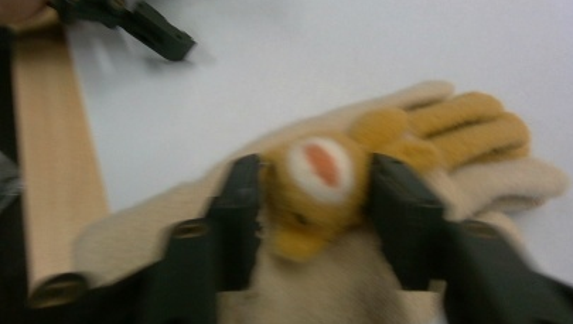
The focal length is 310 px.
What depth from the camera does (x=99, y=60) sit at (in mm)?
213

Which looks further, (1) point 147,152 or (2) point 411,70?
(2) point 411,70

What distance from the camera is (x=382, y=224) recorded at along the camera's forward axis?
85mm

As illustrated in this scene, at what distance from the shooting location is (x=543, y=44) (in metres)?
0.206

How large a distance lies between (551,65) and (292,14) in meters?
0.177

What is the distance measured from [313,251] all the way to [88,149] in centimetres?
15.5

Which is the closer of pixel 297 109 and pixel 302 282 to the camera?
pixel 302 282

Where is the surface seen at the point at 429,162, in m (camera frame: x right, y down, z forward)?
(0.050, 0.000, 0.107)

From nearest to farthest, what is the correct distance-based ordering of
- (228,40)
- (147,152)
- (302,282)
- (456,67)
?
(302,282)
(147,152)
(456,67)
(228,40)

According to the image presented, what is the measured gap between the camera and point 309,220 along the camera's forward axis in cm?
9.2

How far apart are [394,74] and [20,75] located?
25.1 centimetres

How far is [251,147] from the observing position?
170mm

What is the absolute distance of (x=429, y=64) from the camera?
0.659 ft

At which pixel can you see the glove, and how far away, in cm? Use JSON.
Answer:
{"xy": [477, 133], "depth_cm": 12.4}

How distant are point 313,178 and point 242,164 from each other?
2.4cm

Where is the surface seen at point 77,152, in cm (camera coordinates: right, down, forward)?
(-12.2, -0.6, 17.8)

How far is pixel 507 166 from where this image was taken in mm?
123

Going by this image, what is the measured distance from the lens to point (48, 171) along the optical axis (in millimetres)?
172
